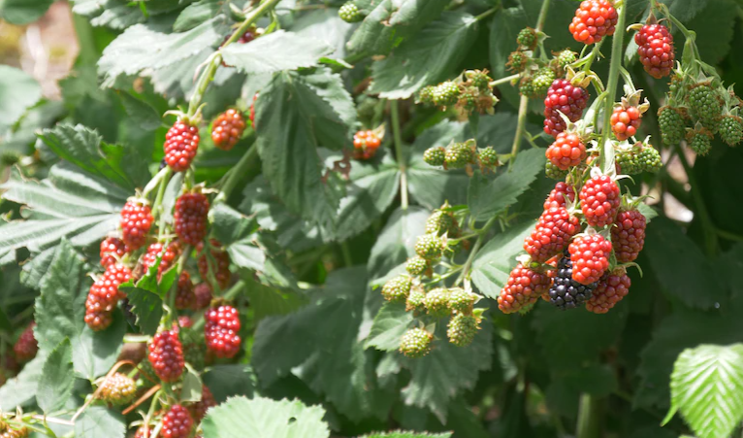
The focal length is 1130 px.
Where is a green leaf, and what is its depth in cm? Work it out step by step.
Pixel: (299, 144)
Opposite edges: (285, 72), (312, 219)
Span in the image = sqrt((312 - 285)^2 + (219 - 72)^2) = 149 px
Physical span: about 7.7 cm
Distance from the camera = focal length * physical span / span in the image = 1130 * 7.7 / 149 = 58.4 cm
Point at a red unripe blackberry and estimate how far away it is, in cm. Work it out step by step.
Pixel: (563, 105)
Opposite edges: (548, 133), (573, 85)
Span in the image = sqrt((573 - 548)^2 + (133 - 85)^2) = 54 px
Physical span: about 2.2 cm
Distance from the camera = focal length * physical span / span in the image = 1130 * 2.2 / 54 = 46.0 cm
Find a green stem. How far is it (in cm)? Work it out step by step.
Pixel: (400, 152)
Opposite edges: (394, 100), (405, 209)
Span in the image = sqrt((405 - 394)^2 + (209 - 100)^2) = 110 px
Physical span: about 6.0 cm
Distance from the camera = focal length * physical span / span in the image = 1130 * 6.0 / 110 = 61.6 cm
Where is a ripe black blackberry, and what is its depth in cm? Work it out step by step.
Pixel: (568, 286)
Opposite edges: (564, 252), (573, 308)
Span in the image = sqrt((573 - 564)^2 + (308 - 252)^2) = 57 px
Physical span: about 2.2 cm
Distance from the camera = focal length * physical span / span in the image = 1130 * 2.2 / 57 = 43.6 cm
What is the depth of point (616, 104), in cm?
46.0
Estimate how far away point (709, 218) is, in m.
0.679
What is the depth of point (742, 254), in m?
0.628
